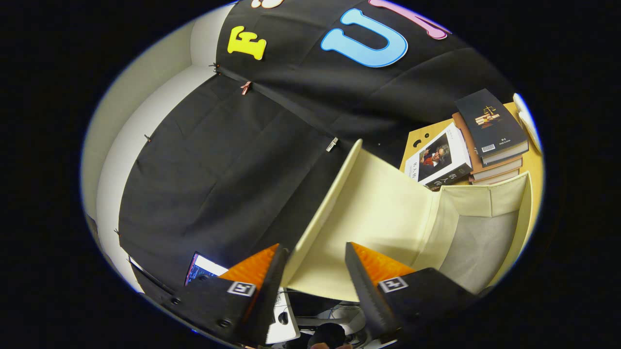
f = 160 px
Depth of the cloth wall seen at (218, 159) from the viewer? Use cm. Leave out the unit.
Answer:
76
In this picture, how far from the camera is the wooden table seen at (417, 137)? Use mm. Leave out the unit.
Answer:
628
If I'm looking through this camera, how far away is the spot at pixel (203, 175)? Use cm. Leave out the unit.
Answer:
73
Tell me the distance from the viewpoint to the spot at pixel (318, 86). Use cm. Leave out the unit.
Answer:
70
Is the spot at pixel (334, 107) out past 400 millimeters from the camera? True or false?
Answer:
true
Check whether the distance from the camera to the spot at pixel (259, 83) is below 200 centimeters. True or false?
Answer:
true
